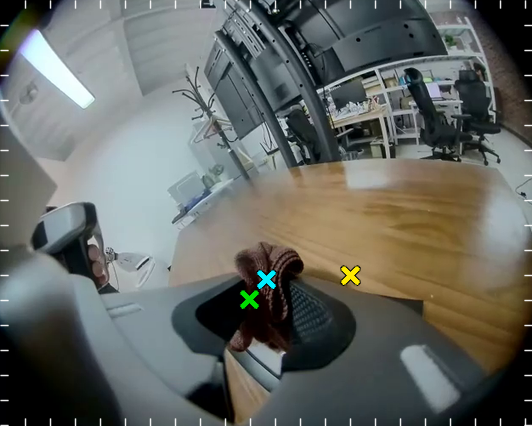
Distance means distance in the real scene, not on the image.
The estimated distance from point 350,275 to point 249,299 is 10.6 centimeters.
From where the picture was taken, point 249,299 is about 9.0 centimeters away.
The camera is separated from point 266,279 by 8.9 centimeters.
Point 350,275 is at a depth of 11.6 centimeters.
